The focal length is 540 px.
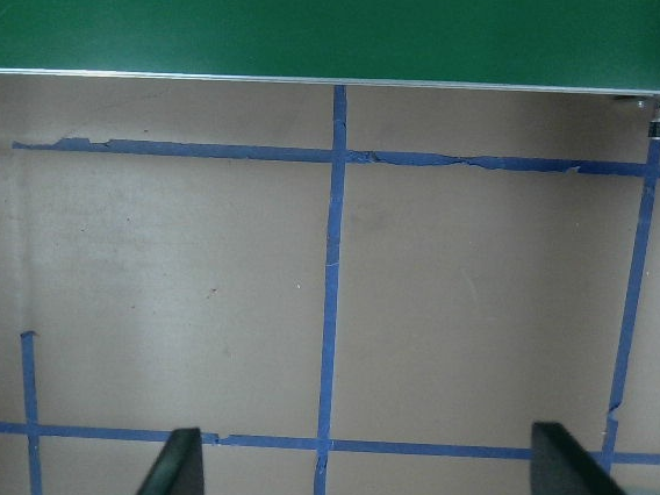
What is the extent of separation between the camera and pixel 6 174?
16.34 inches

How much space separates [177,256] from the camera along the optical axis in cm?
42.7

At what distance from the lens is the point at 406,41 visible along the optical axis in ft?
1.073

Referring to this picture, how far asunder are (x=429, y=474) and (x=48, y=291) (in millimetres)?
351

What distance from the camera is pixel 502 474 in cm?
46.3

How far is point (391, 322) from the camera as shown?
438 millimetres

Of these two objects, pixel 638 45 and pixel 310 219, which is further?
pixel 310 219

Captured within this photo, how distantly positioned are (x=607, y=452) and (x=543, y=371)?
0.309ft

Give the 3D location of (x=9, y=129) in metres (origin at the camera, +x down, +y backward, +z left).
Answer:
(-0.090, -0.408, 0.245)

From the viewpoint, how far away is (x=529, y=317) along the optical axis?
1.432 ft

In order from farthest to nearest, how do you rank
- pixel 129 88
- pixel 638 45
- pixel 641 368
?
pixel 641 368 → pixel 129 88 → pixel 638 45

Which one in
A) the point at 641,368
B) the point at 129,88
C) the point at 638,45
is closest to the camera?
the point at 638,45

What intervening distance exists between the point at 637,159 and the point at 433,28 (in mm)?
201

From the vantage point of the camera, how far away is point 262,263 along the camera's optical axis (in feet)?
1.405

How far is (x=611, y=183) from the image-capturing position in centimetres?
41.5

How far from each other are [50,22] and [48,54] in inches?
0.74

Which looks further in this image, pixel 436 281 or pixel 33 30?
pixel 436 281

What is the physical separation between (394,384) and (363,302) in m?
0.075

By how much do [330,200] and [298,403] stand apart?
0.172 m

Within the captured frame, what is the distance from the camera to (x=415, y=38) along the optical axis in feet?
1.073

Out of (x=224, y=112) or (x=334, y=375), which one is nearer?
(x=224, y=112)

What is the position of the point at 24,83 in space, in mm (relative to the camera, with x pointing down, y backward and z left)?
(-124, -401, 229)

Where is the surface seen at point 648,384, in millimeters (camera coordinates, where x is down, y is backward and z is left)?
(112, -447, -262)
